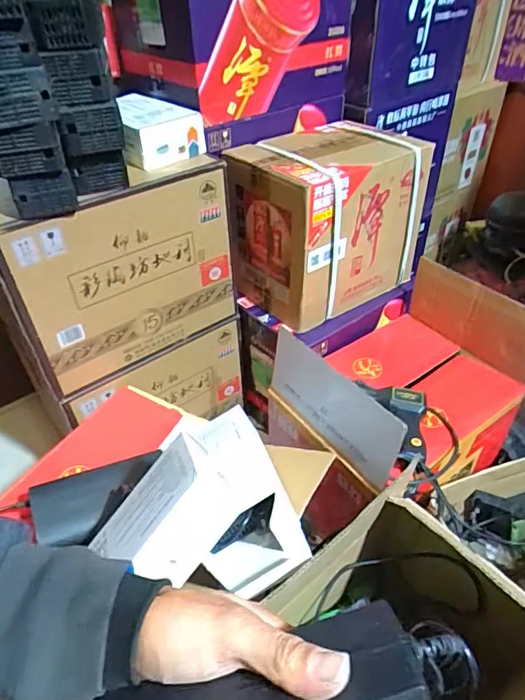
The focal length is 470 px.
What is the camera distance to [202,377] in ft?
3.29

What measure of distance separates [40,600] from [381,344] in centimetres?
81.0

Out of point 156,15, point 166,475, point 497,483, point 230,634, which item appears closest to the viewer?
point 230,634

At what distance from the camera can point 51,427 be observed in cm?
122.8

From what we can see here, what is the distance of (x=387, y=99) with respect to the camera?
3.163ft

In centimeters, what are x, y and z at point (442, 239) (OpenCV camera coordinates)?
(58.1, -35.8, 151.5)

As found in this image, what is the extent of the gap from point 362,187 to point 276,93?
0.846 ft

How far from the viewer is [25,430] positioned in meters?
1.21

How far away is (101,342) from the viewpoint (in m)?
0.81

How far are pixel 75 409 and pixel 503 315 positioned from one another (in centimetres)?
76.8

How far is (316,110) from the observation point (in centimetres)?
91.2

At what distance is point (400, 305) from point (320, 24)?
1.786 ft

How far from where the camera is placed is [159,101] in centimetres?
83.5

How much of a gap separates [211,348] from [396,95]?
652 mm

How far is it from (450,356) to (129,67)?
32.09 inches

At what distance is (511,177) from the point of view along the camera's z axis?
1361 millimetres

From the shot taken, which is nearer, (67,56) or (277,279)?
(67,56)

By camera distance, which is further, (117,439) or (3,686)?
(117,439)

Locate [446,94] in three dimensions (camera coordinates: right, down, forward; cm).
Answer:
(41.3, -57.7, 105.9)

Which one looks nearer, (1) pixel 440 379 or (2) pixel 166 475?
(2) pixel 166 475

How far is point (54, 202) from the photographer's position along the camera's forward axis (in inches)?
24.69

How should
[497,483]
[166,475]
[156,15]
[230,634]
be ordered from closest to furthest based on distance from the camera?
[230,634] < [166,475] < [156,15] < [497,483]

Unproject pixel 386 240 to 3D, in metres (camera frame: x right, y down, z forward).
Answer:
(0.237, -0.209, 0.900)
